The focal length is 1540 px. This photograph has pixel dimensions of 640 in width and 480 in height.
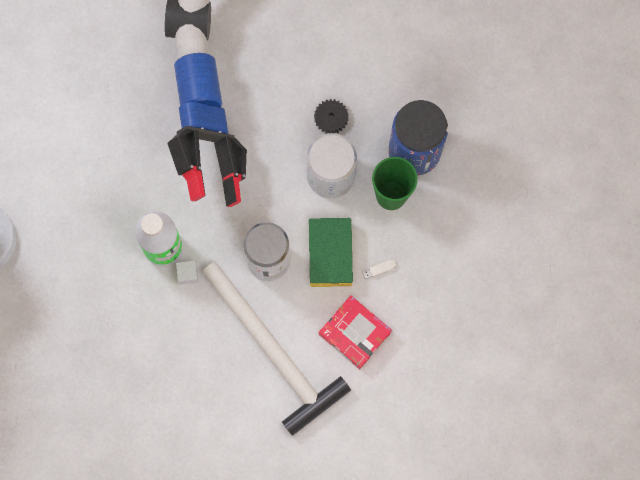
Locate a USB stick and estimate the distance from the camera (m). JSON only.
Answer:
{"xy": [379, 269], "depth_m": 2.317}

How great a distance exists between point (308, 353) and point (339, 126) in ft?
1.15

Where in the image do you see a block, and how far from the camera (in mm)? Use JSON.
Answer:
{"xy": [187, 272], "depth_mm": 2295}

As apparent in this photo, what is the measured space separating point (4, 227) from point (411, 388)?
65.3 cm

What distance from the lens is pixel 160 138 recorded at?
2.37 m

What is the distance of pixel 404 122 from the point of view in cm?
222.2

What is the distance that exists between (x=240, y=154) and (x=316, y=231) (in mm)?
162

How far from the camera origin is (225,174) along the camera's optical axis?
2283 millimetres

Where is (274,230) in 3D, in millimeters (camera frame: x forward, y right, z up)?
(2213, -65, 14)

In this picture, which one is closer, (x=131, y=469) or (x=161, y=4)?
(x=131, y=469)

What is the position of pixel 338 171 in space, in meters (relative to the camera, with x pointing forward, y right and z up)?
(2.244, 0.027, 0.100)

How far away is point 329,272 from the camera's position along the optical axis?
7.508ft

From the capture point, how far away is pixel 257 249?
2207 mm

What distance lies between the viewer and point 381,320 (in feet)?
7.58

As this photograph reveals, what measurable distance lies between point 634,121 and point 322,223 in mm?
512

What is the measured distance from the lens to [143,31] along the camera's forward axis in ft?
7.88

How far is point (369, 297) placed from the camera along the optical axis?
7.603 ft
